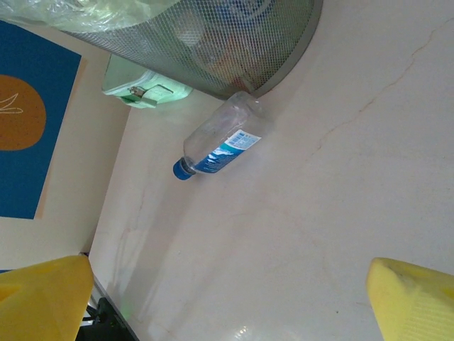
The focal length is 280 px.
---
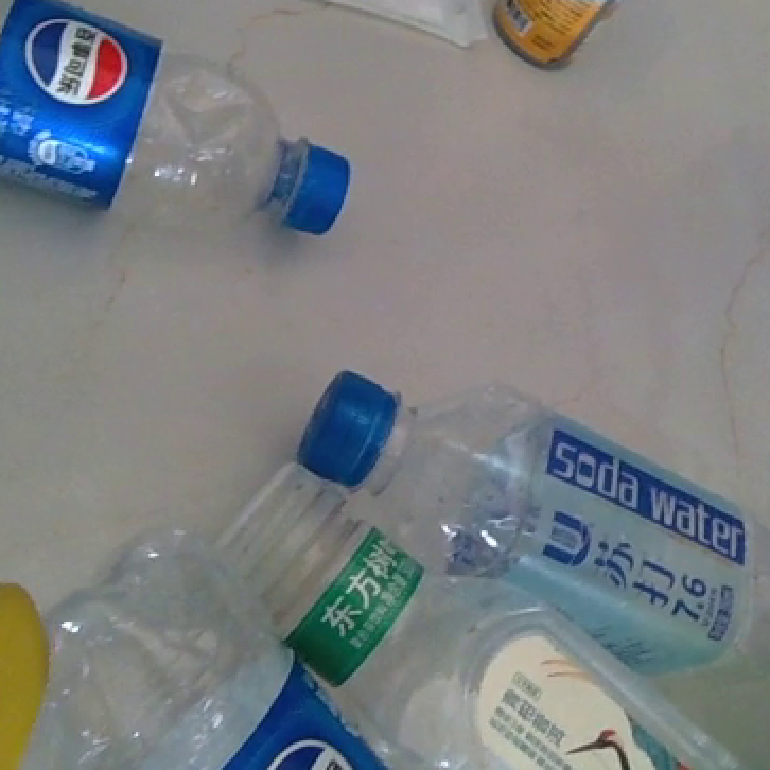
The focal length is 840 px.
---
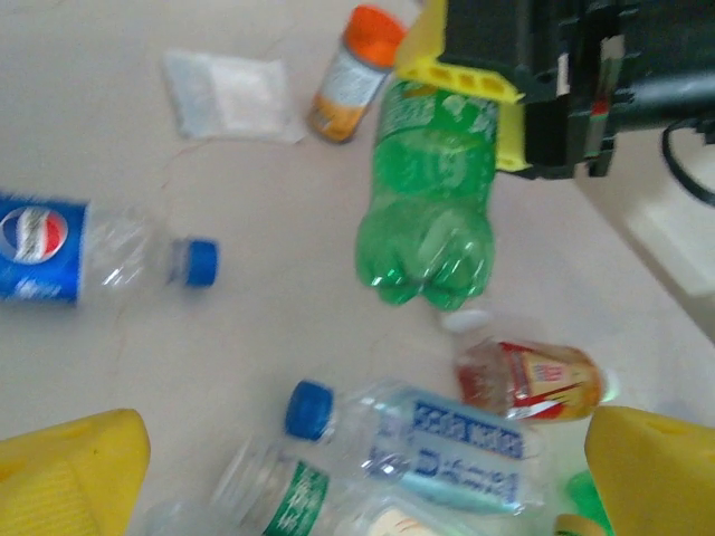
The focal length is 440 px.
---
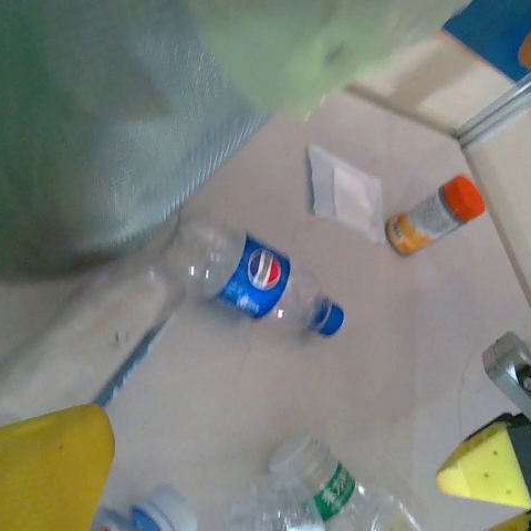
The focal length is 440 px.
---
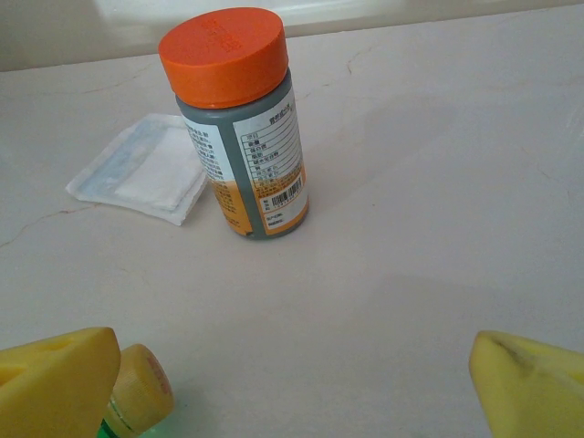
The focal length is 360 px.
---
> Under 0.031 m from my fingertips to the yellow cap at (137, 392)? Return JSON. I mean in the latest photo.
{"estimate": false}
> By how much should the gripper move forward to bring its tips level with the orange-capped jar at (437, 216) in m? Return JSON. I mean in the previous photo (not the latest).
{"estimate_m": 0.390}
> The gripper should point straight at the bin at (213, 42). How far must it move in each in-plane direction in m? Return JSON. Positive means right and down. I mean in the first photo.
{"right_m": -0.017, "down_m": -0.061}
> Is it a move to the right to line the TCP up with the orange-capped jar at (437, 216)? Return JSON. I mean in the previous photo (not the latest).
{"estimate": true}
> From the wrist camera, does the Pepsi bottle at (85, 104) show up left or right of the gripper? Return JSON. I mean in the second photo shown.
{"estimate": "left"}
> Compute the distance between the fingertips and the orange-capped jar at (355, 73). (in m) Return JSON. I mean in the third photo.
{"estimate_m": 0.323}
